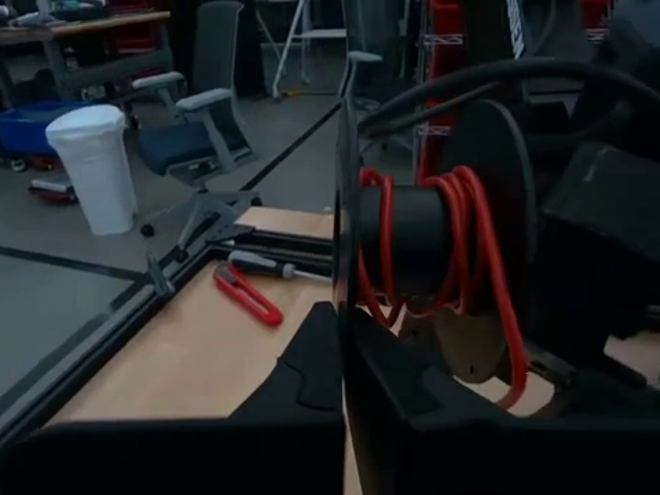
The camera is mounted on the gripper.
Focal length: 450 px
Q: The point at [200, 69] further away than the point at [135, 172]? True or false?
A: false
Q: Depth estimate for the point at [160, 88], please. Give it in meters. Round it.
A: roughly 2.3 m
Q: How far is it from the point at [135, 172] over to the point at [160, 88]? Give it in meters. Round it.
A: roughly 1.0 m
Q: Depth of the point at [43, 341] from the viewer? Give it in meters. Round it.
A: roughly 1.7 m
